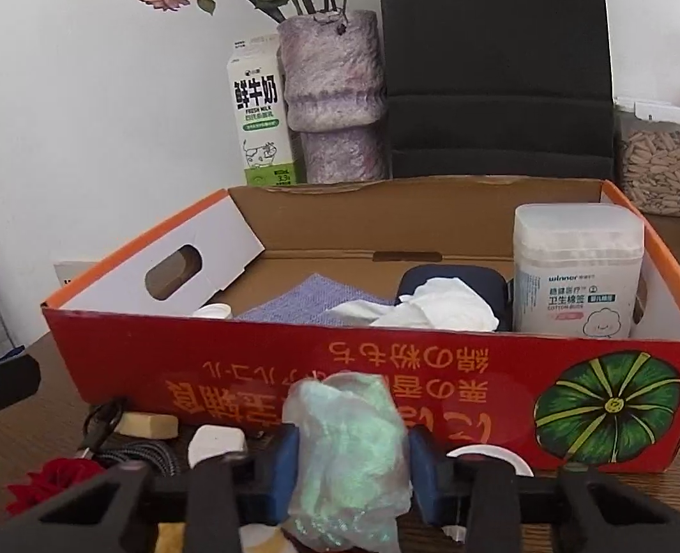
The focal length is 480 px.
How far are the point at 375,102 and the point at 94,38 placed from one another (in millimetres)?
647

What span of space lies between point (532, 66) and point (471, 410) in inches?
16.29

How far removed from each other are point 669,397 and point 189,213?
0.347m

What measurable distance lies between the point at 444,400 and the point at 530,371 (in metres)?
0.035

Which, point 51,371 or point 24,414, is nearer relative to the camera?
point 24,414

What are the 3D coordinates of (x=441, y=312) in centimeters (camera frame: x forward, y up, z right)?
(19.5, -1.5, 4.2)

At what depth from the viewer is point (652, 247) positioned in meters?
0.207

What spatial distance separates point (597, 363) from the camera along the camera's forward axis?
14.4 cm

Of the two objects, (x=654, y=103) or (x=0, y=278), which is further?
(x=0, y=278)

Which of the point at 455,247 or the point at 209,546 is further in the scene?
the point at 455,247

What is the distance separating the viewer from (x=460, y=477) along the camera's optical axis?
0.091 meters

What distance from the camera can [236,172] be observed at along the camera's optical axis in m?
0.786

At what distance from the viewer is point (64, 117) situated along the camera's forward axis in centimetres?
89.7

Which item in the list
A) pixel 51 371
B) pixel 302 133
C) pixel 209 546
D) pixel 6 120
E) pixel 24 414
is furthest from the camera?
pixel 6 120

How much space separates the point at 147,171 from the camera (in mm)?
863

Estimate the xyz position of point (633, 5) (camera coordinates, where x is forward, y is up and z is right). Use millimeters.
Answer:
(438, 350, 356)

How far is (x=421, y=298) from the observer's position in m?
0.207

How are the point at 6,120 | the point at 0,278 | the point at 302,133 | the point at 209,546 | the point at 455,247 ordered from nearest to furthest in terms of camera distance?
the point at 209,546
the point at 455,247
the point at 302,133
the point at 6,120
the point at 0,278

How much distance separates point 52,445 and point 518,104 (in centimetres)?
51.4

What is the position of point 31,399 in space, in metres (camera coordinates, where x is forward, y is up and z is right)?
(0.277, -0.081, -0.220)

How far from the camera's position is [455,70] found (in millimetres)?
478

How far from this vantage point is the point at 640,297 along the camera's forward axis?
0.706ft

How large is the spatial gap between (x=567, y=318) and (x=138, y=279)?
265mm
